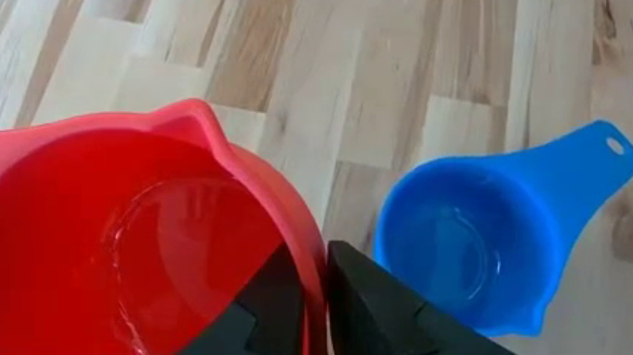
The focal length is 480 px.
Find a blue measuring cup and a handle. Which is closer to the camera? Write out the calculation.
Blue measuring cup: at (485, 216), depth ≈ 23.5 cm
Handle: at (574, 170), depth ≈ 21.3 cm
Compare the depths: 21.3 < 23.5
Answer: handle
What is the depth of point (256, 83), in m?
0.282
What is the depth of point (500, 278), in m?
0.231
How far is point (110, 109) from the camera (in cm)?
28.3
